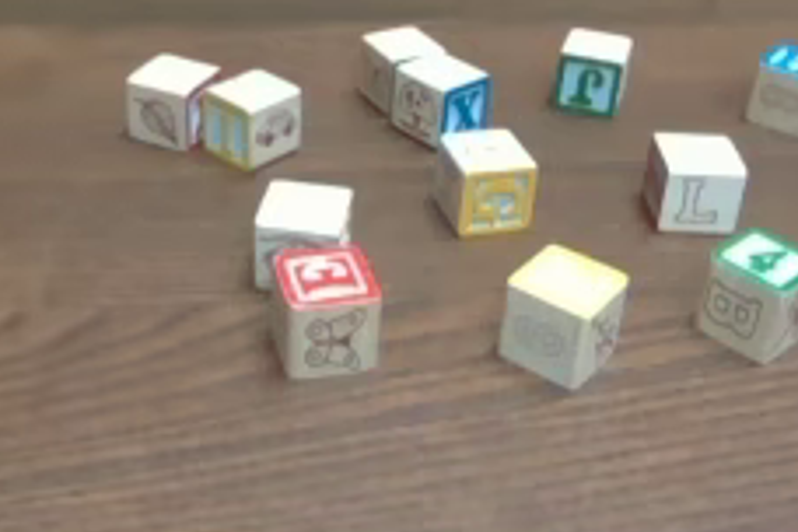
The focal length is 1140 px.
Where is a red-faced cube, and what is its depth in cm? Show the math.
Position in the image: (327, 316)
Edge pixels: (327, 246), (327, 376)
Size in pixels = 376 - 246 = 130 px
Physical size: about 4.2 cm
Depth = focal length * physical size / size in pixels = 1140 * 4.2 / 130 = 36.8 cm
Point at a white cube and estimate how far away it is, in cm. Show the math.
Position in the image: (302, 229)
Edge pixels: (253, 234), (348, 234)
Size in pixels = 348 - 253 = 95 px
Physical size: about 3.3 cm
Depth = focal length * physical size / size in pixels = 1140 * 3.3 / 95 = 39.6 cm
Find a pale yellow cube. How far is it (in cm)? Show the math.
Position in the image: (565, 316)
Edge pixels: (537, 374), (584, 257)
Size in pixels = sqrt((584 - 537)^2 + (374 - 257)^2) = 126 px
Physical size: about 4.1 cm
Depth = focal length * physical size / size in pixels = 1140 * 4.1 / 126 = 37.1 cm
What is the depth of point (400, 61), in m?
0.515
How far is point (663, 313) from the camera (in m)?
0.409
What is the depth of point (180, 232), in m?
0.444
